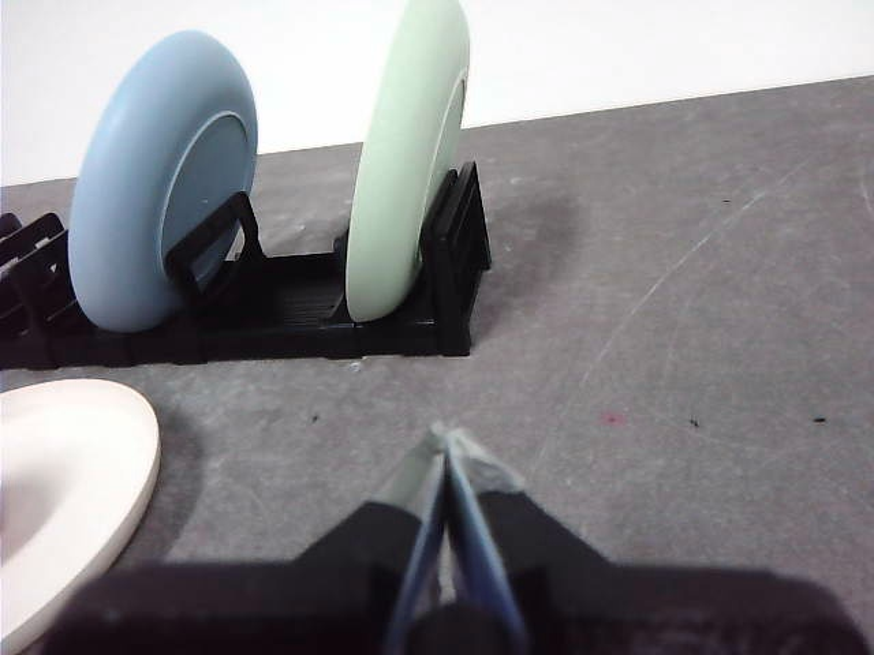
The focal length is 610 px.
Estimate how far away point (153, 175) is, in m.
0.331
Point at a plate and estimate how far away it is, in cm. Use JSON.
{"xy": [174, 142], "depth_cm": 33.8}
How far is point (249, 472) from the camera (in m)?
0.315
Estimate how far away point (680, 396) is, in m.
0.304
